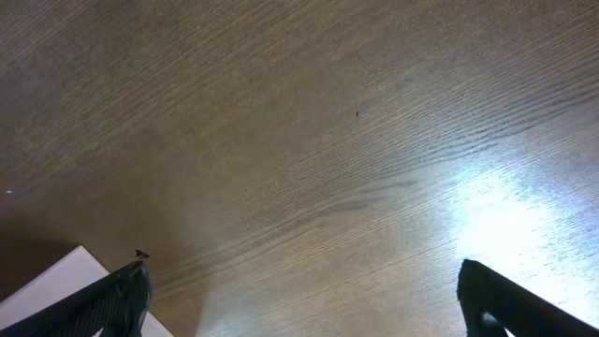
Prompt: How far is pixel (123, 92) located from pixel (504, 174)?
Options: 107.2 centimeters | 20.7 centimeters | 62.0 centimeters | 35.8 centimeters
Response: 35.8 centimeters

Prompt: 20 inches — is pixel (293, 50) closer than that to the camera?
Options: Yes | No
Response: Yes

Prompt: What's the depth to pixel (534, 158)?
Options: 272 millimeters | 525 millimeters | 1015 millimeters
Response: 272 millimeters

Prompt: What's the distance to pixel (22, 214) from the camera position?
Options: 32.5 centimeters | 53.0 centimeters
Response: 32.5 centimeters

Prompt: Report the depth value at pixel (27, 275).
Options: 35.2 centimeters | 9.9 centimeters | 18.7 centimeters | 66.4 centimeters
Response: 35.2 centimeters

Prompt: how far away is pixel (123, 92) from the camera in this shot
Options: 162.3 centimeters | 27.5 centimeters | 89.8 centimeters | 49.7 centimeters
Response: 27.5 centimeters

